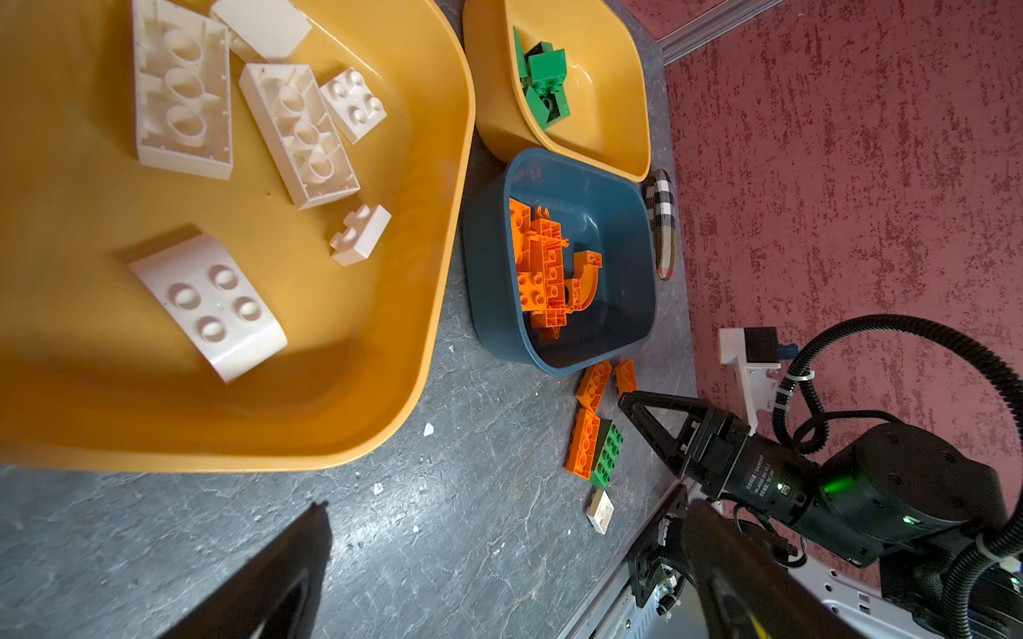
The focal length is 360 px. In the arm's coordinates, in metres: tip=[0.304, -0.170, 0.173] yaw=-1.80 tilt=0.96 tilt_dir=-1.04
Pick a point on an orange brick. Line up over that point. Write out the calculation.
Orange brick: pixel (587, 422)
Spot straight below the gripper: (355, 457)
Offset right in the picture ≈ 0.287 m
Offset up in the picture ≈ -0.019 m (measured in the arm's xy plane; from this camera angle, the point appears above the landing spot)
Picture right, in the arm's axes = (cos(yaw), sin(yaw)) = (cos(-1.80), sin(-1.80)) = (-0.227, -0.974)
Picture up, in the arm's axes = (-sin(yaw), cos(yaw)) = (0.974, -0.227)
Move = offset right * picture right + offset up * picture up = 0.287 * (-0.227, -0.974) + (-0.019) * (0.974, -0.227) = (-0.084, -0.275) m
Target = tip + move = (0.304, -0.170) + (-0.084, -0.275) = (0.220, -0.445) m
Length of the move = sqrt((-0.084)^2 + (-0.275)^2) = 0.288 m
Lined up before moving (within 0.02 m)? 0.288 >= 0.02, so no
